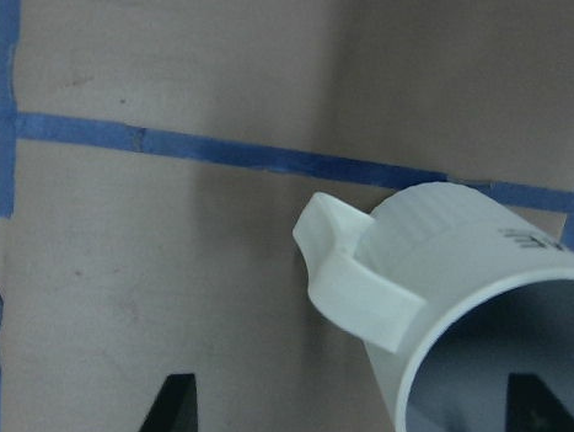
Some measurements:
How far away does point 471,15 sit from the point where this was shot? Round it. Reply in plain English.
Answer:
9 inches.
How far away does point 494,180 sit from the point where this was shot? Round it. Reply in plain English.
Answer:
9 inches.
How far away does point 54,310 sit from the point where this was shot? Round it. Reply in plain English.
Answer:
9 inches.
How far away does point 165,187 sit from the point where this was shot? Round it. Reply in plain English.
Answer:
9 inches.
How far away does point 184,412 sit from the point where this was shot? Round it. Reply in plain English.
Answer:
6 inches.
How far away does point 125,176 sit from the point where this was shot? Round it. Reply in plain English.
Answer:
9 inches.
